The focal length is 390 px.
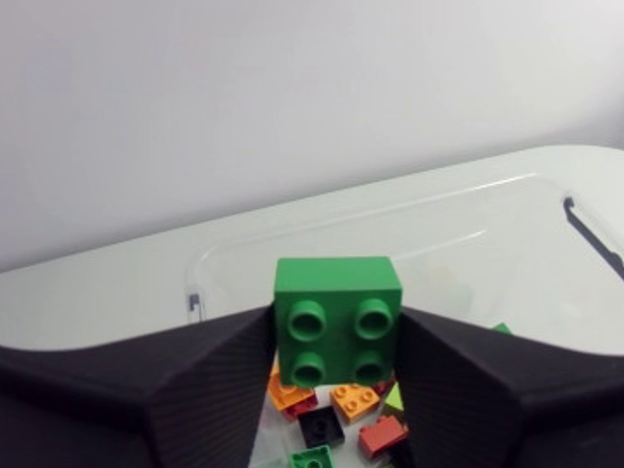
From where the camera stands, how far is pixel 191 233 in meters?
0.513

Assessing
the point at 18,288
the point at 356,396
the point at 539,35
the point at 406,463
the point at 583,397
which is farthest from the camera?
the point at 539,35

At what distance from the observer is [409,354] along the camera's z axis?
0.284ft

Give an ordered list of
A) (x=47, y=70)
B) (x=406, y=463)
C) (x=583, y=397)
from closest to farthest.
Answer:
(x=583, y=397) → (x=406, y=463) → (x=47, y=70)

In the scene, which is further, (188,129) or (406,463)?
(188,129)

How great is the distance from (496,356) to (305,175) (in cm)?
50.5

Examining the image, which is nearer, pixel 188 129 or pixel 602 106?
pixel 188 129

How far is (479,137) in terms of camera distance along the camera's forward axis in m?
0.604

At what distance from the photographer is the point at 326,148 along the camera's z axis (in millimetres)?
529

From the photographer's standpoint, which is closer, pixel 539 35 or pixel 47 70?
pixel 47 70

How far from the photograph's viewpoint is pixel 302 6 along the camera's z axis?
38.9 cm

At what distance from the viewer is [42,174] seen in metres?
0.415

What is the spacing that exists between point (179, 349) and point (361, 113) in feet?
1.613

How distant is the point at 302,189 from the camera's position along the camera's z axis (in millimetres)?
563

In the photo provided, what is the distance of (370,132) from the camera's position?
533mm

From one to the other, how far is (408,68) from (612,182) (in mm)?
435

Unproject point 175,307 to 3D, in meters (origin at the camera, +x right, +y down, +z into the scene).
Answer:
(-0.154, 0.084, 0.421)

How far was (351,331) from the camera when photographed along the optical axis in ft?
0.320

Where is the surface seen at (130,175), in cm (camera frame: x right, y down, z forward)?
(-23.3, -7.1, 46.3)

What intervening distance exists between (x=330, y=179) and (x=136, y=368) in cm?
52.7

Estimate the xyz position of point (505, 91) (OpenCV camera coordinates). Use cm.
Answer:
(31.3, -23.0, 55.2)

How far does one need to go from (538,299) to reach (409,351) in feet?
0.901

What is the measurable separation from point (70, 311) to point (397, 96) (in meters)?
0.515
